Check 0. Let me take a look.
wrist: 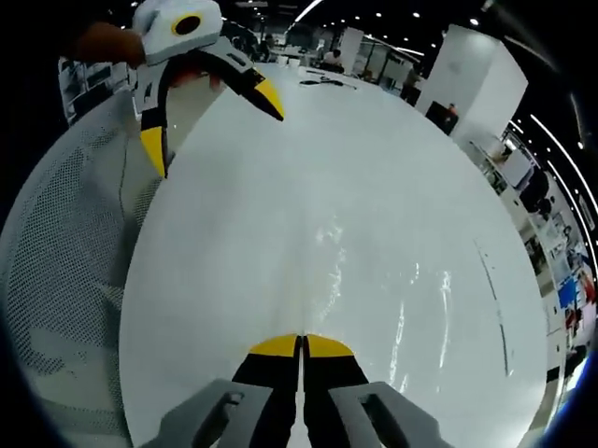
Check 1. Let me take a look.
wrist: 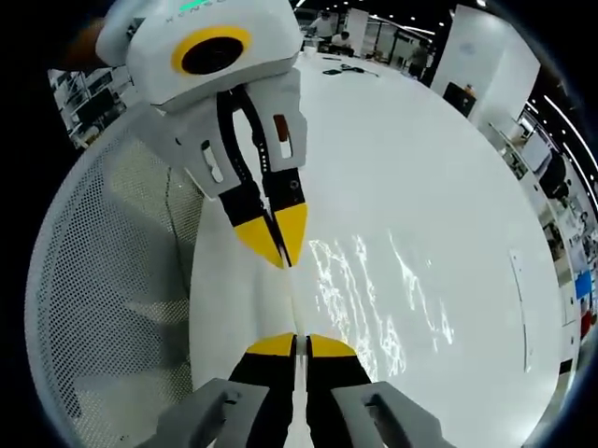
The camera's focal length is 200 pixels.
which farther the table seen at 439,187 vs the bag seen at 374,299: table
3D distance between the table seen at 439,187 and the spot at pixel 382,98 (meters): 0.42
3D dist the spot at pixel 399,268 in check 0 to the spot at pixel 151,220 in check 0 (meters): 0.31
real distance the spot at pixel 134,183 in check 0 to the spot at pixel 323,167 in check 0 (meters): 0.29
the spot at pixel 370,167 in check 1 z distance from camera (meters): 0.29
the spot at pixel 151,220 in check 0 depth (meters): 0.19
